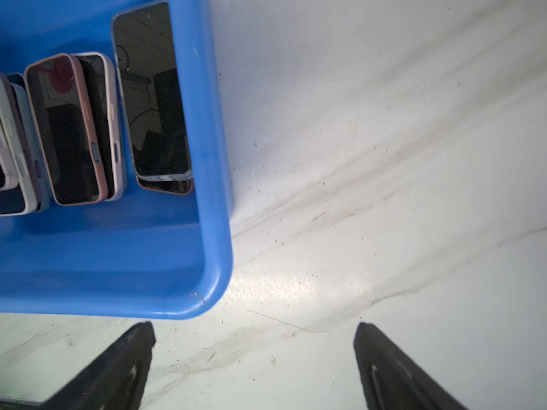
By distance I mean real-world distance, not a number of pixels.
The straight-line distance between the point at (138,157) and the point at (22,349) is 392 millimetres.
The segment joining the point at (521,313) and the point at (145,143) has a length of 407 millimetres.
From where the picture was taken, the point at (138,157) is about 232 millimetres away.
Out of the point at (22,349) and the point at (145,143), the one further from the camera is the point at (22,349).
